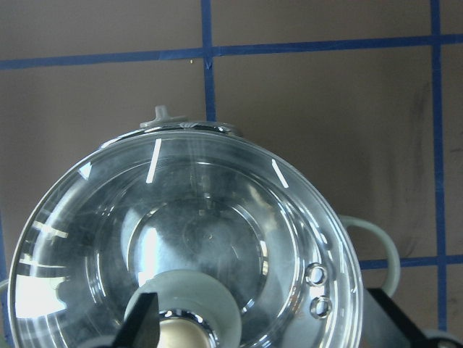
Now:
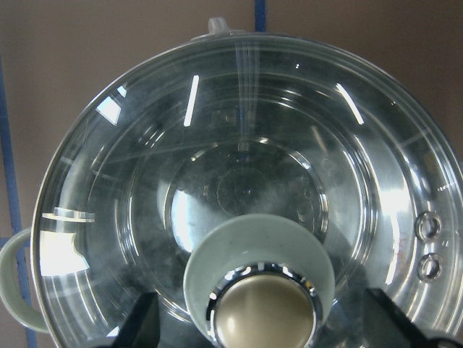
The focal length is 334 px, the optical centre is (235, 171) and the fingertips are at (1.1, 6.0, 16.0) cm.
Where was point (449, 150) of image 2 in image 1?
[335, 216]
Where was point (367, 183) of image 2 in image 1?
[299, 234]
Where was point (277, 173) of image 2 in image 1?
[223, 224]
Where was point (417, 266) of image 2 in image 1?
[310, 306]
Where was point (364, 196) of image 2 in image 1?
[297, 244]
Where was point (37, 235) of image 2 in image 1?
[14, 280]
